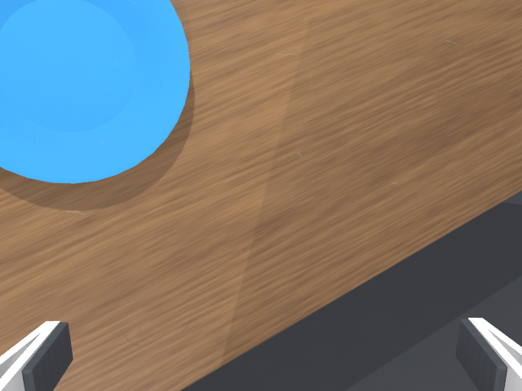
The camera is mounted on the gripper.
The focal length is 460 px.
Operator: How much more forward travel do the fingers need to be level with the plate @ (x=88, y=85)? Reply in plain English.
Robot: It's 10.7 inches.
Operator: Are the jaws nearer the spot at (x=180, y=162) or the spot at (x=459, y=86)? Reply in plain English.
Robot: The spot at (x=180, y=162) is the nearer one.
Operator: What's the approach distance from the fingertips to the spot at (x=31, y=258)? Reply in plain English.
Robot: It's 9.3 inches.
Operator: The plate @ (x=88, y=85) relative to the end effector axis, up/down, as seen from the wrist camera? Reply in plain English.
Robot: Moving 1.8 inches up aligns it.
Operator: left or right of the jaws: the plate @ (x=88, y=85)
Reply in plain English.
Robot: I'd say left.
